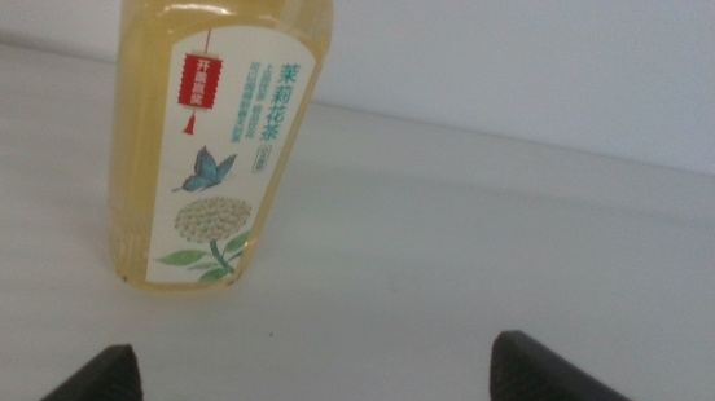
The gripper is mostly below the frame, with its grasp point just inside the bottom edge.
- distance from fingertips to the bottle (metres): 0.106
